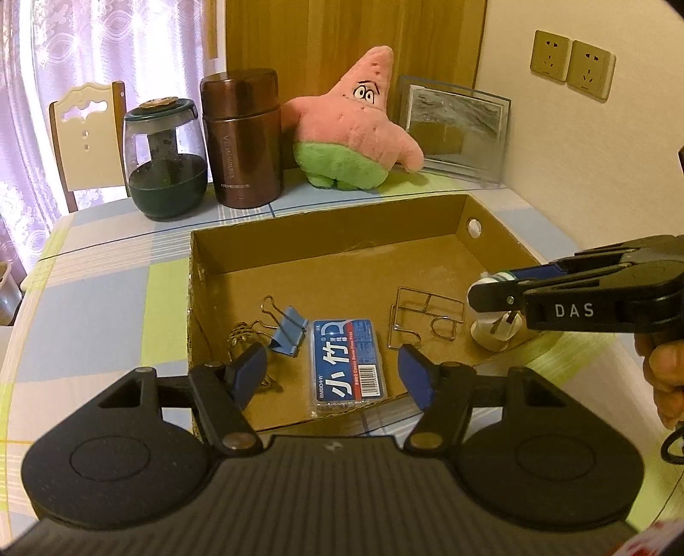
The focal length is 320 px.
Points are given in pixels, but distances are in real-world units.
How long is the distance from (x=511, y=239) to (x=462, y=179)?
0.917 feet

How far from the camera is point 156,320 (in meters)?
0.287

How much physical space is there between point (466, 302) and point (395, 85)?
16.37 inches

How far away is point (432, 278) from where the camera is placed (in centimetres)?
35.4

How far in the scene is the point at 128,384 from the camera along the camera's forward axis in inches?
3.03

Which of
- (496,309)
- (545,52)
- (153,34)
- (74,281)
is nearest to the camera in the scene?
(496,309)

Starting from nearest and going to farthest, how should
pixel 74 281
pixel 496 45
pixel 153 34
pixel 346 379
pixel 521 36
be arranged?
pixel 346 379 → pixel 74 281 → pixel 521 36 → pixel 496 45 → pixel 153 34

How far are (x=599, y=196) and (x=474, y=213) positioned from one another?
0.256 m

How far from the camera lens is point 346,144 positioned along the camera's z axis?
1.386 ft

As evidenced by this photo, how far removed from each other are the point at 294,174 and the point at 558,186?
471mm

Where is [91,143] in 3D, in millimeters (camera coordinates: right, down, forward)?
(-828, -439, 792)

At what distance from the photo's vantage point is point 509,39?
0.426m

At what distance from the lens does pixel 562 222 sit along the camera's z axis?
45.9cm

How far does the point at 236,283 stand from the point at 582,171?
551 millimetres

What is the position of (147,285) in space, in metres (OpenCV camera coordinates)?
(-0.213, 0.015, 0.321)

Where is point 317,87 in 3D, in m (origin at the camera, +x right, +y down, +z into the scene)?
(-0.027, -0.303, 0.466)

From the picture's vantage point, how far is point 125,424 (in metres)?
0.056

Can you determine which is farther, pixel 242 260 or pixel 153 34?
pixel 153 34

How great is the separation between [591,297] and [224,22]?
526mm

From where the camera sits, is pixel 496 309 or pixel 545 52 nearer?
pixel 496 309

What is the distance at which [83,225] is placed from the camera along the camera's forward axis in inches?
15.66

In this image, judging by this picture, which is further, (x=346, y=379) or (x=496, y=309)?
(x=346, y=379)

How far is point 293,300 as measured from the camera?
0.320 m
